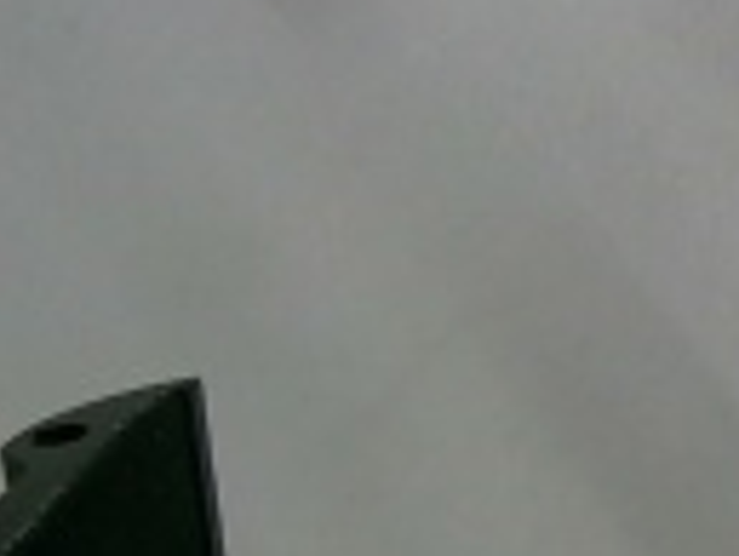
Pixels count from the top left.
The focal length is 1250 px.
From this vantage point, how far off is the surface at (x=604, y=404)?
212 millimetres
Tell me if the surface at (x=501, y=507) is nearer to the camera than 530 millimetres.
yes
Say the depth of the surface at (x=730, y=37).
215 millimetres
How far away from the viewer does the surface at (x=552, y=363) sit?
215 millimetres
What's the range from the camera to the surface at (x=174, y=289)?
232 millimetres
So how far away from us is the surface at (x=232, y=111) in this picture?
234 millimetres
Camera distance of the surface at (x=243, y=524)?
224 millimetres
